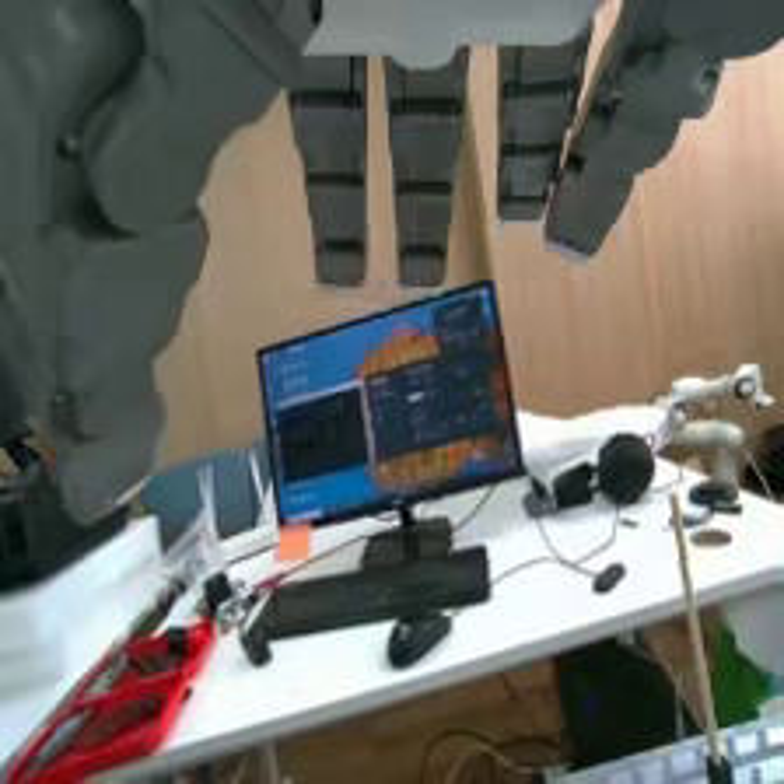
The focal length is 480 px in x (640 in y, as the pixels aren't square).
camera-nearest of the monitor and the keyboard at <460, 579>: The keyboard
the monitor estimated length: 54.2 cm
